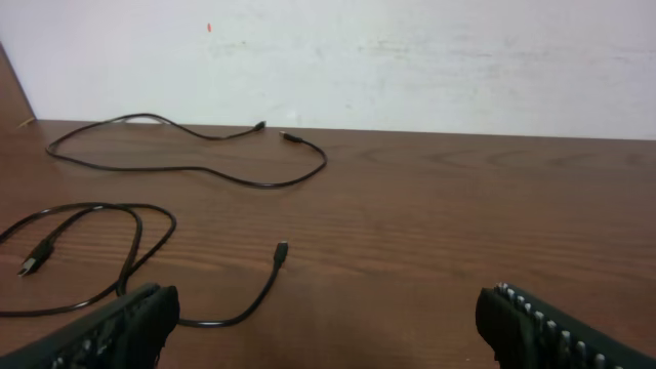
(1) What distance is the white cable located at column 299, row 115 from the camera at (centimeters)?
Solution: White cable not visible.
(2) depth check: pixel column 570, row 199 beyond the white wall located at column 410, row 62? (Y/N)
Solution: N.
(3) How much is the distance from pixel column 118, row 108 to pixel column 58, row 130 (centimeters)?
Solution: Approx. 10.4 centimeters.
